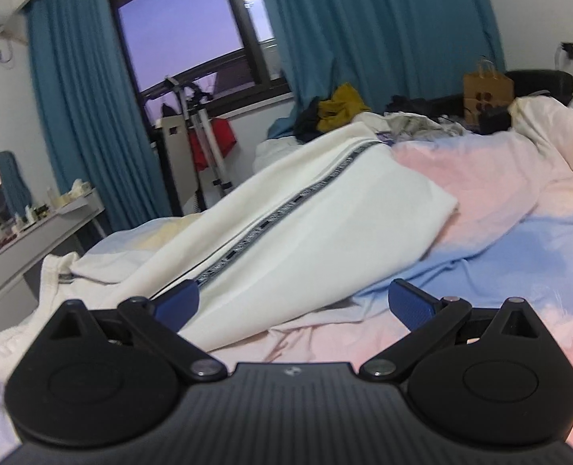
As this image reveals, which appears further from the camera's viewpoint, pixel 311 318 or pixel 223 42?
pixel 223 42

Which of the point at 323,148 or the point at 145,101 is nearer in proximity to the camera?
the point at 323,148

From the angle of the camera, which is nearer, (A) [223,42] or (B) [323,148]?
(B) [323,148]

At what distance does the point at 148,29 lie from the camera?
163.6cm

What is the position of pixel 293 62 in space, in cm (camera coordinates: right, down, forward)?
(3.2, -91.2, 142.2)

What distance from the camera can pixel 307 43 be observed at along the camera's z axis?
1.417 metres

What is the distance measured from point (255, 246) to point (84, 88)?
2128 millimetres

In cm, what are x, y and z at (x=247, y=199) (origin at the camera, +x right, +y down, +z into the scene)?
(-5.0, -4.2, 37.6)

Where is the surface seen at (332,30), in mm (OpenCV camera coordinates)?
(256, -1154, 1415)

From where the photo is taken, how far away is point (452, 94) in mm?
1534

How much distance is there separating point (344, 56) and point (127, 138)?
1481 millimetres

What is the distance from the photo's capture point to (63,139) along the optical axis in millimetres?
1728

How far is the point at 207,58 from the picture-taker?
175.0 cm

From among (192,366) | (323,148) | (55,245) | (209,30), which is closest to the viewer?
(192,366)

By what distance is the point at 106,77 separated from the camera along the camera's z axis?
1555 millimetres

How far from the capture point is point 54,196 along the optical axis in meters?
1.711

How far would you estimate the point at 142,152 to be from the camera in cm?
177.4

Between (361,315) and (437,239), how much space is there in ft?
0.578

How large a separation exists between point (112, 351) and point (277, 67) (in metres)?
2.001

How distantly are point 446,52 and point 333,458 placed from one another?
2.056m

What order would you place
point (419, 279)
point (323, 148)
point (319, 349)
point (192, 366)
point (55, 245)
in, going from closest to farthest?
point (192, 366) → point (319, 349) → point (419, 279) → point (323, 148) → point (55, 245)

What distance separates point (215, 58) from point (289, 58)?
0.663 metres

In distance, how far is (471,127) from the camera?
1329 millimetres
